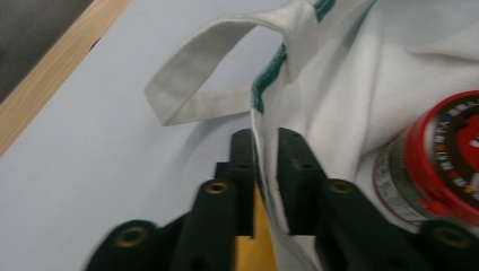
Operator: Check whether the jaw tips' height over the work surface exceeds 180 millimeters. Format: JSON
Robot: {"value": false}
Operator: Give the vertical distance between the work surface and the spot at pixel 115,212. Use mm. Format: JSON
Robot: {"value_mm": 0}
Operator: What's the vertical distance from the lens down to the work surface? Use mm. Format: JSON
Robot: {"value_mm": 197}
